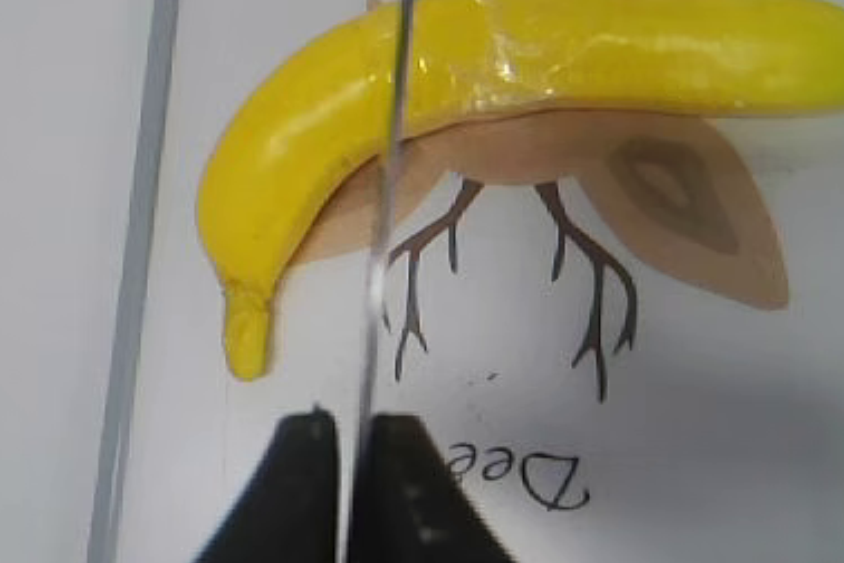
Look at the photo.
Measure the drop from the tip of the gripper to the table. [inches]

6.9 inches.

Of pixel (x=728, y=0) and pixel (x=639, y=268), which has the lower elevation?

Pixel (x=639, y=268).

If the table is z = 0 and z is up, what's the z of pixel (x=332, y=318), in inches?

0.0 inches.

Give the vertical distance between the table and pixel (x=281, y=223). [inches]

1.0 inches.

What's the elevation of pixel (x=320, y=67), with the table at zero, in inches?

1.4 inches.

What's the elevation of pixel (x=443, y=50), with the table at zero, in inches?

1.4 inches.

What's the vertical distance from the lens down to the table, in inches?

11.7 inches.

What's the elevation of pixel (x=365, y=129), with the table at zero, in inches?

1.2 inches.

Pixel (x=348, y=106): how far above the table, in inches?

1.4 inches.

